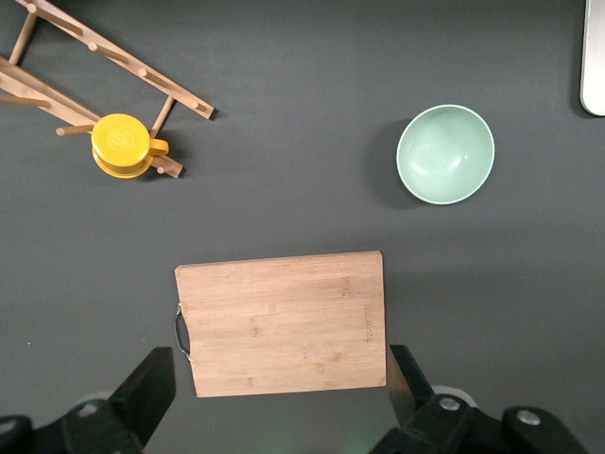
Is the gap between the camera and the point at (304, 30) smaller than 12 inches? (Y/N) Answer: N
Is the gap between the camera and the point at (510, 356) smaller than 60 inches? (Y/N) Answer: Y
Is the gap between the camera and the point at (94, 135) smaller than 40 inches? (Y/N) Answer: Y
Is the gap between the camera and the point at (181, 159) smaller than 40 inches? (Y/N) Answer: Y
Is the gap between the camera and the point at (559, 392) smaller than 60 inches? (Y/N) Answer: Y
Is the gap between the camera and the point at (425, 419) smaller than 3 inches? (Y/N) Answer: N
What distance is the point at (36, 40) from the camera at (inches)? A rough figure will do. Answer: 21 inches
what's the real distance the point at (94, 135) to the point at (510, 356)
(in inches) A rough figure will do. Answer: 28 inches
